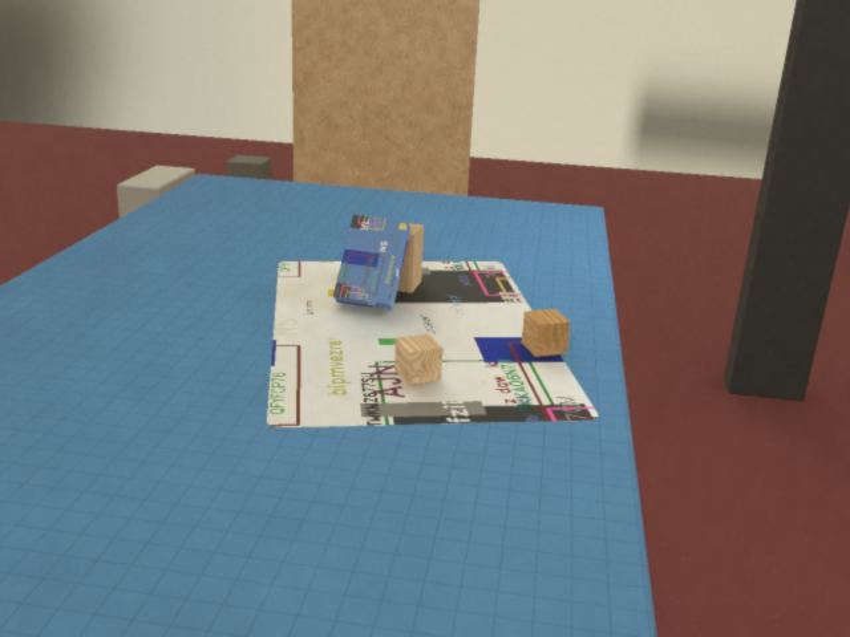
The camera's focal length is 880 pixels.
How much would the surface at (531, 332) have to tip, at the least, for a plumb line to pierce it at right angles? 89°.
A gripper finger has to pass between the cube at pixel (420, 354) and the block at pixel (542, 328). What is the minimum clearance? 3.4 inches.
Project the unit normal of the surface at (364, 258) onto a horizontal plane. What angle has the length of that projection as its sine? 49°.
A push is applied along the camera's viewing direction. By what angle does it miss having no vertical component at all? 22°.
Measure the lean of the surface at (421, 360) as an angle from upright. 0°.
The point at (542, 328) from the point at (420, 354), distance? 4.3 inches.
